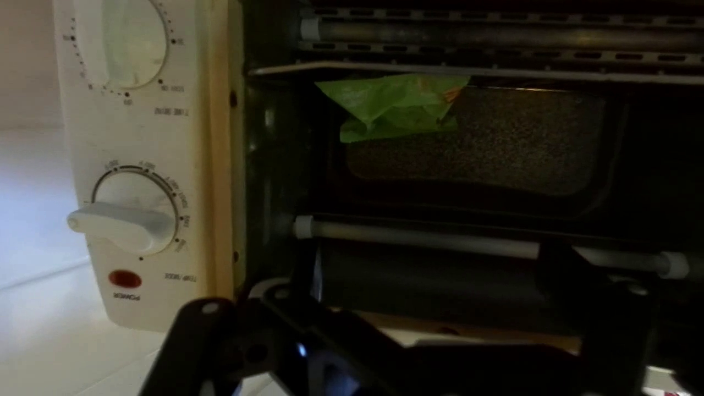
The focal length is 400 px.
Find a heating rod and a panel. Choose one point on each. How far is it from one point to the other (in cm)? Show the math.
Heating rod: at (418, 235), depth ≈ 28.1 cm
Panel: at (138, 139), depth ≈ 17.8 cm
Offset across the image ≈ 14.9 cm
Depth offset = 28.1 - 17.8 = 10.3 cm
Total distance = √(offset across the image² + depth offset²) = √(14.9² + 10.3²) = 18.1 cm
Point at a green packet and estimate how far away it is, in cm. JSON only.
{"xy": [392, 107], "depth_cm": 24.2}
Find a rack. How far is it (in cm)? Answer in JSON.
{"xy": [549, 73], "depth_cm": 17.6}
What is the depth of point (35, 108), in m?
0.284
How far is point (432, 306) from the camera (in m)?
0.214
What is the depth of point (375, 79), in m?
0.230
